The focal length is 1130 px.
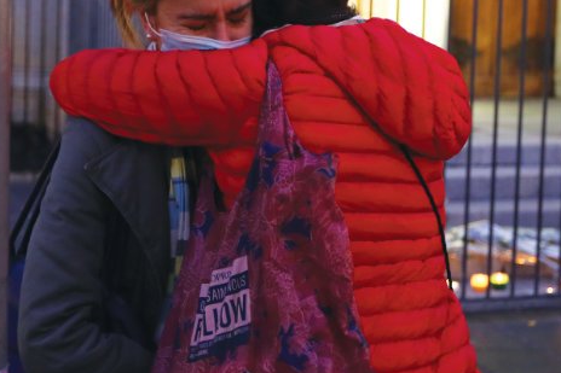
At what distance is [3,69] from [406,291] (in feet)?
2.30

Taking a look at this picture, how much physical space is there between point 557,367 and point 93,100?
426 cm

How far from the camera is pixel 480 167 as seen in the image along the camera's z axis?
348 inches

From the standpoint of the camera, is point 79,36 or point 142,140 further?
point 79,36

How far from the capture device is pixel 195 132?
5.45ft

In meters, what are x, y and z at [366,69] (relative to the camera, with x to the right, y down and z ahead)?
(0.13, -0.17, 1.69)

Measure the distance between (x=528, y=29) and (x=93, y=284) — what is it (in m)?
11.1

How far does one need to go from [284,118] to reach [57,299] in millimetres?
457

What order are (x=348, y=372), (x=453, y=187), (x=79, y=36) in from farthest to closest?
(x=79, y=36), (x=453, y=187), (x=348, y=372)

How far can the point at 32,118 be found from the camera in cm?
1296

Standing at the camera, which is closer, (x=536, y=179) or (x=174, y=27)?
(x=174, y=27)

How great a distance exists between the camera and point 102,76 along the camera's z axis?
5.53ft

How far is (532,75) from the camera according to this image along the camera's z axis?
495 inches

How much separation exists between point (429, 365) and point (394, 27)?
53 cm

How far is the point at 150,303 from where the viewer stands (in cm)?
186

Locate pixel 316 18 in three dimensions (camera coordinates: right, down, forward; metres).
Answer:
(0.06, -0.28, 1.86)

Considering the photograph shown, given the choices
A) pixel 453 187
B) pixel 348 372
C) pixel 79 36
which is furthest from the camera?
pixel 79 36

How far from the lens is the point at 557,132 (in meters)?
10.3

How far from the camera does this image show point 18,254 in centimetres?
195

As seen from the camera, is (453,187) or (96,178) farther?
(453,187)

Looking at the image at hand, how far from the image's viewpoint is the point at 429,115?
5.69 feet

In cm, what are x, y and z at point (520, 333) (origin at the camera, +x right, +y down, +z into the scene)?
(126, 78, 610)

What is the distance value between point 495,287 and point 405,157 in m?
5.27
